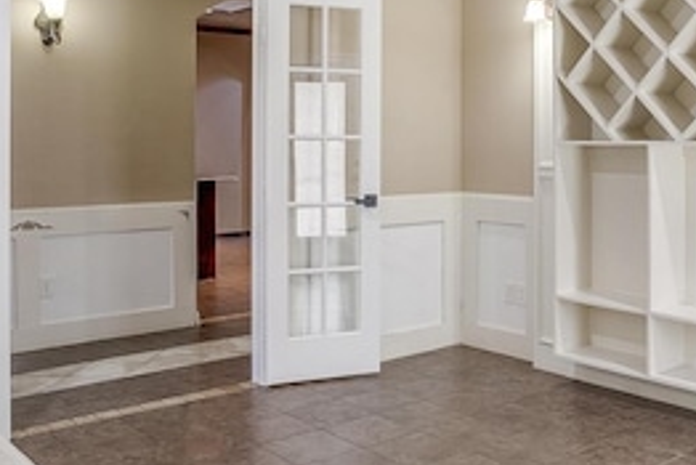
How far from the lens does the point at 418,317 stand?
16.8 ft

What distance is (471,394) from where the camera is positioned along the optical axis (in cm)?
430

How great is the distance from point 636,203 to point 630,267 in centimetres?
33

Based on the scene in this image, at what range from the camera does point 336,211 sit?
467 centimetres

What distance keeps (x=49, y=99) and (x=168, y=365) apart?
1860 mm

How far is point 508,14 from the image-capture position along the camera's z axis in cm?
484

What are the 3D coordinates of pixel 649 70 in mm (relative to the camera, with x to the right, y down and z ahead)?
(1454, -779, 3862)

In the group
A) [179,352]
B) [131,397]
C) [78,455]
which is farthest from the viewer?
[179,352]

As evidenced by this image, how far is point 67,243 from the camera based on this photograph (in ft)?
18.4

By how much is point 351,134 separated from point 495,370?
1542 mm

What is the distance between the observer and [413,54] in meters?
5.00

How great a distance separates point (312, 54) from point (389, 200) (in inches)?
38.5

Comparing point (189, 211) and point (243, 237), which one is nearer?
point (189, 211)

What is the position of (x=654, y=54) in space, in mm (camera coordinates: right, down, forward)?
(1533, -887, 3993)

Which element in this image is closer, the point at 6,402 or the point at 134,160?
the point at 6,402

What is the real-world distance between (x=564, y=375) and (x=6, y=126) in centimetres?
301

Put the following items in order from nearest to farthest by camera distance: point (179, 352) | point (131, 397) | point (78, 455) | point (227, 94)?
point (78, 455), point (131, 397), point (179, 352), point (227, 94)

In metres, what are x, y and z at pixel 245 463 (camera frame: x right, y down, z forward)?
(-0.39, 0.90, 3.49)

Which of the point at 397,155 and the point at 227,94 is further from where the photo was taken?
the point at 227,94

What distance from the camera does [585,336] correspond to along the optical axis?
175 inches

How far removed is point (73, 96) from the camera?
5.56 m

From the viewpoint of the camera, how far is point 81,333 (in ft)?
18.7

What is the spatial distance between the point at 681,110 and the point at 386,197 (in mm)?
1764
